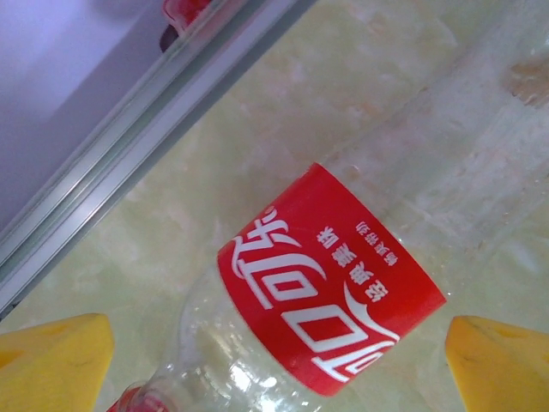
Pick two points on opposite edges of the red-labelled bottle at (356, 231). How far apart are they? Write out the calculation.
True size ≈ 5.5 cm
Edge pixels: (297, 180), (441, 305)
Size in pixels = √((441 - 297)² + (305 - 180)²) = 191 px
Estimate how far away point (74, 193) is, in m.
0.19
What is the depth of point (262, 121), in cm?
15.6
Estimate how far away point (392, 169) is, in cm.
9.7
